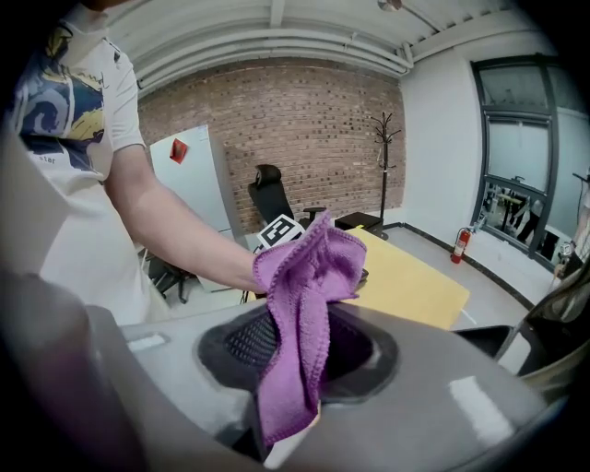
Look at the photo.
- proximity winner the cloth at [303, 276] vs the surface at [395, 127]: the cloth at [303, 276]
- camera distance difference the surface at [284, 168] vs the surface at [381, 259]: 1.05 metres
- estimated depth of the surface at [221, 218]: 1.04 metres
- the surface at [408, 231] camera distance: 1.98 metres
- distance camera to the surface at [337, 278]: 0.10 metres
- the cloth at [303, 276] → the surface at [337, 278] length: 0.03 metres
